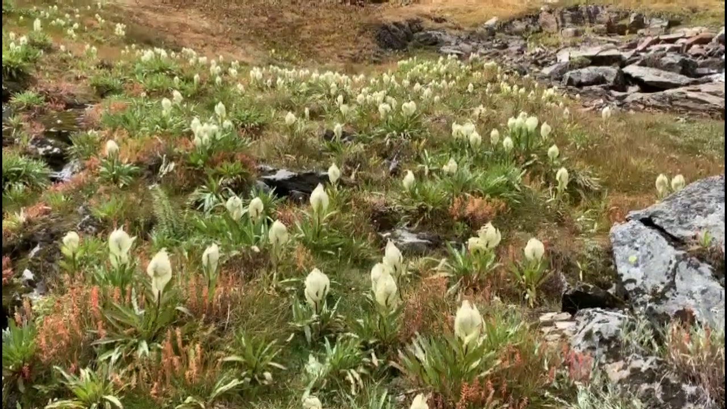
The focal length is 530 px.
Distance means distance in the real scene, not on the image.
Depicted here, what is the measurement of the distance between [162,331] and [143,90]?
10534mm

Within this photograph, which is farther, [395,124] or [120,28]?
[120,28]

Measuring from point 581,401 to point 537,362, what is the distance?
1.22 ft

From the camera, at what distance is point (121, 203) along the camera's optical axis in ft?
20.0

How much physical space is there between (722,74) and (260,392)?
2620 centimetres

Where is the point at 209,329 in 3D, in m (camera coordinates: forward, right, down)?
(3.82, -1.11, 0.90)

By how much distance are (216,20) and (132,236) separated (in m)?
29.3

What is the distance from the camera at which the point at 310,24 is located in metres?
36.3

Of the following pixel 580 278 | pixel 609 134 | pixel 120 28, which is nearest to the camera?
pixel 580 278

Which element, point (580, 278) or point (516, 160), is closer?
point (580, 278)

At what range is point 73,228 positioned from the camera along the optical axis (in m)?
5.75

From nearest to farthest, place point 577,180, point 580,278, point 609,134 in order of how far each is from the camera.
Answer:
1. point 580,278
2. point 577,180
3. point 609,134

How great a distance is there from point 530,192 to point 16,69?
11.7 m

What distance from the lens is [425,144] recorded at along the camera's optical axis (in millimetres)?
9539

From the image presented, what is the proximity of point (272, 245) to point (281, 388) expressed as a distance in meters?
1.56

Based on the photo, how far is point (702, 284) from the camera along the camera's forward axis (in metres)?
4.11

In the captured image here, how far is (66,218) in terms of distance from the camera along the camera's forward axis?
6.09 m

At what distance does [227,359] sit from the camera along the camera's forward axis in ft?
11.6

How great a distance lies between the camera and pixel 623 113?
53.2ft

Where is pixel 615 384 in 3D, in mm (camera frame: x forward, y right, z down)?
(3309, 1575, 1125)

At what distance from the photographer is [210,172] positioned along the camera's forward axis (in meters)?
7.12

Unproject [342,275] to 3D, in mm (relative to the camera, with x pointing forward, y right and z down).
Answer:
(5234, -210, 698)

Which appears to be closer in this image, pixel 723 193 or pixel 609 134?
pixel 723 193
